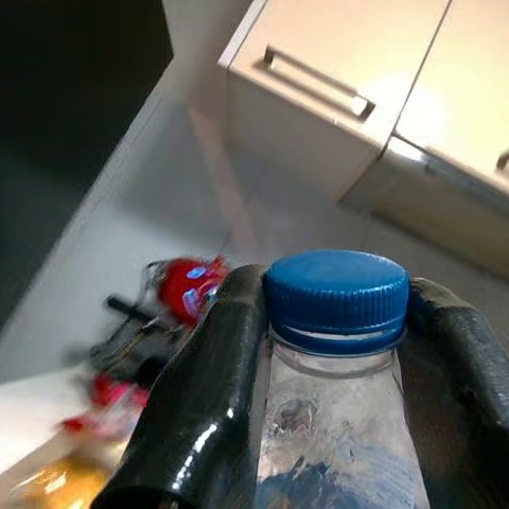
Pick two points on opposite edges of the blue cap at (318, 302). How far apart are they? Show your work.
Actual size ≈ 2.6 cm
Edge pixels: (267, 302), (406, 302)
Size in pixels = 406 − 267 = 139 px
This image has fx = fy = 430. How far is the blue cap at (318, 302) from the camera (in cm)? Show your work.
Distance = focal length × actual size ÷ size in pixels = 430 × 2.6 ÷ 139 = 8.0 cm
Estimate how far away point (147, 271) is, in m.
0.919
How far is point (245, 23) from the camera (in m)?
0.687
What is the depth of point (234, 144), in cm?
95.2
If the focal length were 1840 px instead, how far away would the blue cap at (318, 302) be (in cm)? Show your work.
Distance = focal length × actual size ÷ size in pixels = 1840 × 2.6 ÷ 139 = 34.4 cm
